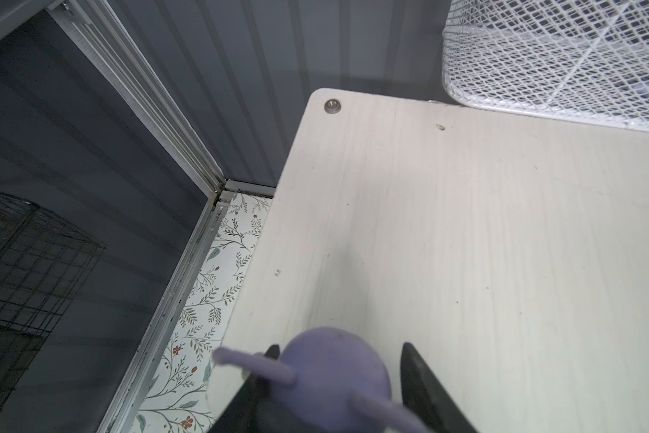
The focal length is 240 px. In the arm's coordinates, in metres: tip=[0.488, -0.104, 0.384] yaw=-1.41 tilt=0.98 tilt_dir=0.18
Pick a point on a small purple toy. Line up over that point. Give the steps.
Small purple toy: at (338, 407)
Where the gripper would land: (337, 359)
Offset right in the image ≈ 0.000 m
Offset up in the image ≈ -0.011 m
Image right, in the arm's axes = (cos(yaw), sin(yaw)) = (cos(-1.41), sin(-1.41)) = (0.160, -0.987)
Image up, in the arm's axes = (-sin(yaw), cos(yaw)) = (0.987, 0.160)
Move = offset right × image right + offset up × image up = 0.000 × (0.160, -0.987) + (-0.011) × (0.987, 0.160) = (-0.011, -0.002) m
Target = tip + move = (0.488, -0.104) + (-0.011, -0.002) = (0.477, -0.106) m
Length of the move = √((-0.011)² + (-0.002)²) = 0.011 m
Lined up before the move (within 0.02 m)? 0.011 < 0.02, so yes
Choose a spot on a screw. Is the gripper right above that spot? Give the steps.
Screw: at (333, 106)
Where the gripper would land: (337, 359)
Offset right in the image ≈ -0.003 m
Offset up in the image ≈ 0.154 m
Image right, in the arm's axes = (cos(yaw), sin(yaw)) = (cos(-1.41), sin(-1.41)) = (0.160, -0.987)
Image up, in the arm's axes = (-sin(yaw), cos(yaw)) = (0.987, 0.160)
Move = offset right × image right + offset up × image up = -0.003 × (0.160, -0.987) + 0.154 × (0.987, 0.160) = (0.152, 0.028) m
Target = tip + move = (0.488, -0.104) + (0.152, 0.028) = (0.640, -0.076) m
Length of the move = √(0.152² + 0.028²) = 0.155 m
Lined up (within 0.02 m)? 0.155 ≥ 0.02, so no
